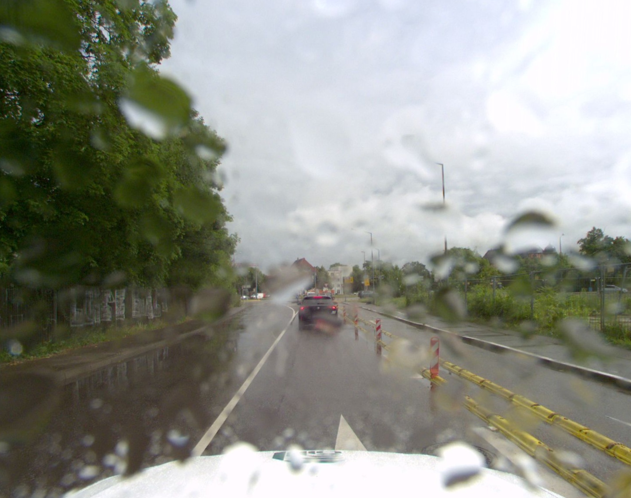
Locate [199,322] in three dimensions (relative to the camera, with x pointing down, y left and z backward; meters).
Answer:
(4.64, 7.46, -26.21)

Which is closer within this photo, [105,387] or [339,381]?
[339,381]

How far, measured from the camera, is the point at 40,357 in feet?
34.2

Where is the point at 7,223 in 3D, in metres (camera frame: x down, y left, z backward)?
(-0.49, 6.26, -8.40)

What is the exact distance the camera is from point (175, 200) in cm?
1390

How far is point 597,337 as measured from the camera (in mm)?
11047

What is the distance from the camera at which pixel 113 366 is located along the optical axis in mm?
10212

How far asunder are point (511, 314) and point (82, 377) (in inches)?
580

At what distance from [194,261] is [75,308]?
802 cm

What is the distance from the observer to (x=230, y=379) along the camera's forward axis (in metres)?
7.93

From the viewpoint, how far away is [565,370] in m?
8.45

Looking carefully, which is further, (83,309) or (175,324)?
(175,324)

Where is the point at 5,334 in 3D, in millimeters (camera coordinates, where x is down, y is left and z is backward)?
(2159, 7960, -10357)

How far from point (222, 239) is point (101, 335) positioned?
8.62 meters

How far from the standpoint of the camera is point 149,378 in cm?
1922

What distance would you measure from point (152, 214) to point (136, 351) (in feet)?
13.2

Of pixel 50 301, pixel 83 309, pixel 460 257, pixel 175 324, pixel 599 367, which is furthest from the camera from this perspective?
pixel 460 257

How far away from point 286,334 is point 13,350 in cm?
1024

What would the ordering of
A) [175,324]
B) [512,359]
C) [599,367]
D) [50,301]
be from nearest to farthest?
[599,367], [512,359], [50,301], [175,324]

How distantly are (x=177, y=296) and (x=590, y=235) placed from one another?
65.9 metres

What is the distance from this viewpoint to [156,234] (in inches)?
515

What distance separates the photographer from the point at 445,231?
23.4 metres

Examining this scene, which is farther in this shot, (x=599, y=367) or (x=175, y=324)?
(x=175, y=324)
